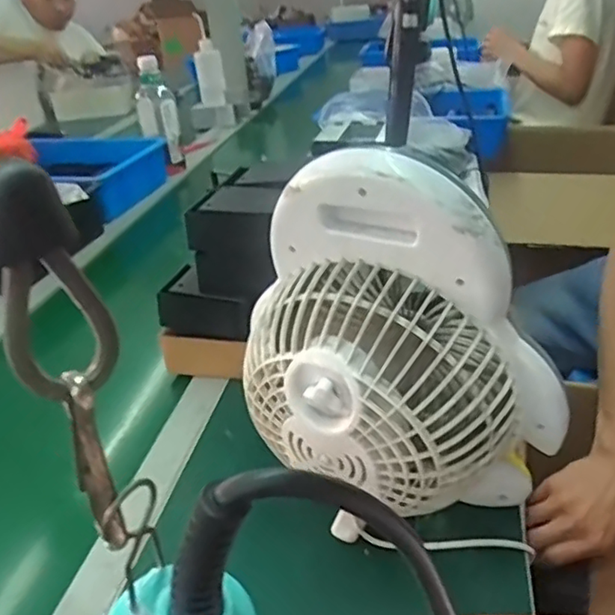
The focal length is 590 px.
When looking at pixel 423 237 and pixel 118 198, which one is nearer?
pixel 423 237

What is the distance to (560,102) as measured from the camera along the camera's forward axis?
170.1cm

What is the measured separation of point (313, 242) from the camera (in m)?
0.426

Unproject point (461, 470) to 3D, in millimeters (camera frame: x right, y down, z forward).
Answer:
(102, 108, 395)

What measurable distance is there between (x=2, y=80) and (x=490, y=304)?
7.043 feet

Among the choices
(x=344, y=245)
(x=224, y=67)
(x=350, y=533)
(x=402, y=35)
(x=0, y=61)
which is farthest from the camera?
(x=0, y=61)

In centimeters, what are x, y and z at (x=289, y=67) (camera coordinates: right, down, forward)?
(-6.9, -93.5, 231.8)

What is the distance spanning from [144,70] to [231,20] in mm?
514

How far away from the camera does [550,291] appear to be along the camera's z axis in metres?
1.096

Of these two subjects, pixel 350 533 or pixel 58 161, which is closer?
pixel 350 533

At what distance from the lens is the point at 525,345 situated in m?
0.401

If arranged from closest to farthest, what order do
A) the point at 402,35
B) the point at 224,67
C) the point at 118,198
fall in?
the point at 402,35, the point at 118,198, the point at 224,67

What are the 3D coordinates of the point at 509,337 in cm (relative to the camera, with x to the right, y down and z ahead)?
(13.3, 2.0, 39.3)

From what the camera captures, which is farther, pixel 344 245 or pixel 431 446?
pixel 344 245

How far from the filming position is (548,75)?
1.591 metres

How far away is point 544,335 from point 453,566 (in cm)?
71.1

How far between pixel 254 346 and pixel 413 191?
162mm

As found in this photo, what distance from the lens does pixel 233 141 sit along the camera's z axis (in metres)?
1.797

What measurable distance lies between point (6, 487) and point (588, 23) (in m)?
1.596

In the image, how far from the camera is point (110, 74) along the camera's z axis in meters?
2.000

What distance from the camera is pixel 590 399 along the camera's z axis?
66.2 cm

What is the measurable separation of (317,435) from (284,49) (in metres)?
2.163

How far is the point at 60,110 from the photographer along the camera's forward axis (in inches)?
81.70
